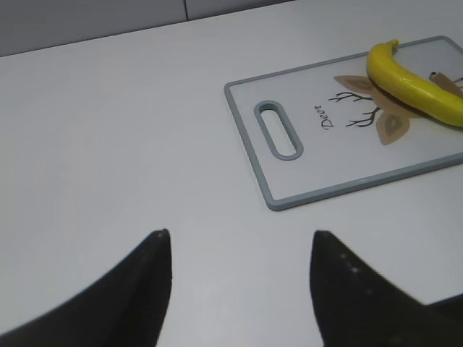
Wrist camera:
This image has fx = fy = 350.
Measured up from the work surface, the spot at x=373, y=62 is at 3.2 cm.
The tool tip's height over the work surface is 22.8 cm.
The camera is 34.1 cm above the work surface.
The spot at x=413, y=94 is 3.3 cm above the work surface.
